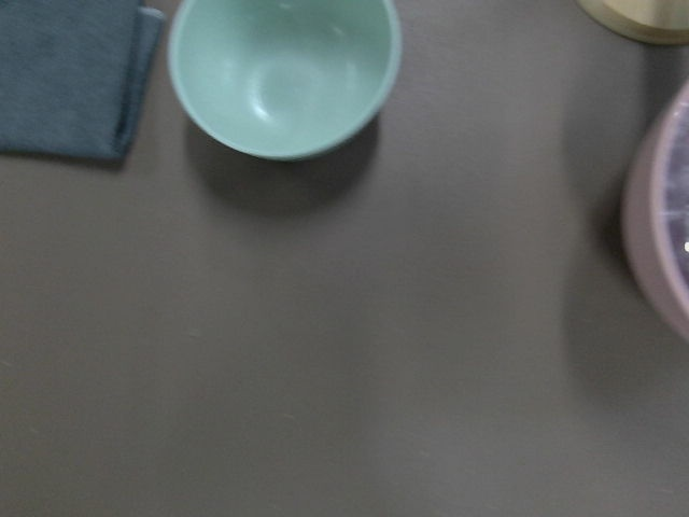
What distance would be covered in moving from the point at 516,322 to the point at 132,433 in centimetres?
26.3

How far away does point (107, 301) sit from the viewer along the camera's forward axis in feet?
1.108

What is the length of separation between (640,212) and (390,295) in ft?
0.499

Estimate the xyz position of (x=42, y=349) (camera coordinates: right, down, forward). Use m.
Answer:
(-0.205, 0.063, 0.336)

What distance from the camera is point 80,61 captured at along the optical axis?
1.138 ft

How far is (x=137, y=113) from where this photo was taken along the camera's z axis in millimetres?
340

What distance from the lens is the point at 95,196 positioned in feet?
1.131

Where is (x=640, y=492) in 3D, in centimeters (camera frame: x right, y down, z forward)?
(18.6, 14.9, 31.3)

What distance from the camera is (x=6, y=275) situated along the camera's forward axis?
0.342 meters

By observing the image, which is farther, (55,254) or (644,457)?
(55,254)

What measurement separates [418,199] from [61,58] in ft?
0.879

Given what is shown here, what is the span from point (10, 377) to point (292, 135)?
252mm

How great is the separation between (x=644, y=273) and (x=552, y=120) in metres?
0.124

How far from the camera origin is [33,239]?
13.52 inches

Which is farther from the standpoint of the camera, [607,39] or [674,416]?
[607,39]

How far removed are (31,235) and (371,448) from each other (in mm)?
273

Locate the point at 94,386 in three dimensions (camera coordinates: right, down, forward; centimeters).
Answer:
(-16.8, 8.6, 33.2)

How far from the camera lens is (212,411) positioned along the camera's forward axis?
1.077ft

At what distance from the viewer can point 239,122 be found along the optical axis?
0.333 metres

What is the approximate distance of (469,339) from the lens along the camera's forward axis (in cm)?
32.7

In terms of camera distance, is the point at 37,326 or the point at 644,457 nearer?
the point at 644,457
